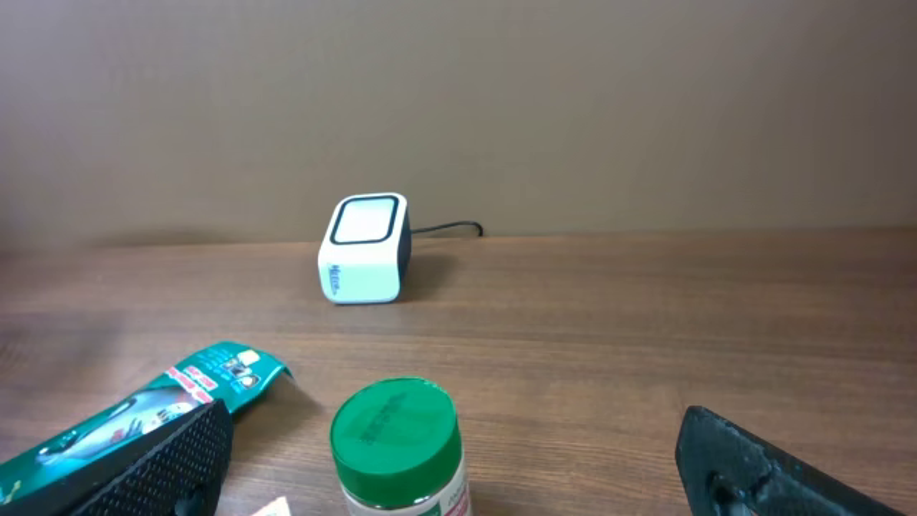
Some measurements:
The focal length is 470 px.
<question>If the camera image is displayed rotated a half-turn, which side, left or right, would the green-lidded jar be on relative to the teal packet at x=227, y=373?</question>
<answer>left</answer>
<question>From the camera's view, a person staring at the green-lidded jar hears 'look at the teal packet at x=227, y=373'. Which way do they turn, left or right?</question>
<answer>left</answer>
